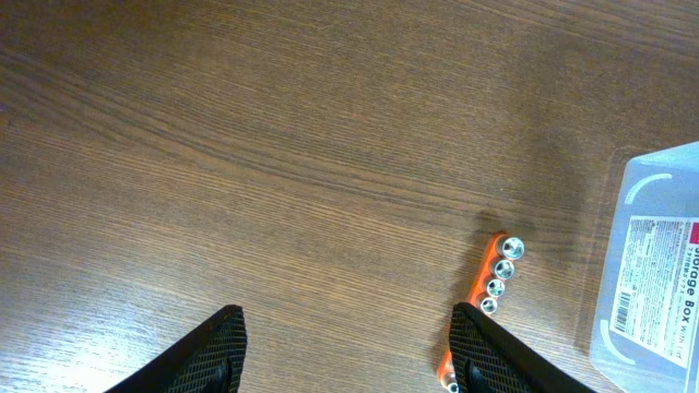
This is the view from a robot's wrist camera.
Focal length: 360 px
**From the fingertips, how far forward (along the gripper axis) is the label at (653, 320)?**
~0.076m

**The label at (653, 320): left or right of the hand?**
right

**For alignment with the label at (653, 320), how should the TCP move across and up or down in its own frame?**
right: 0.170m / down: 0.076m

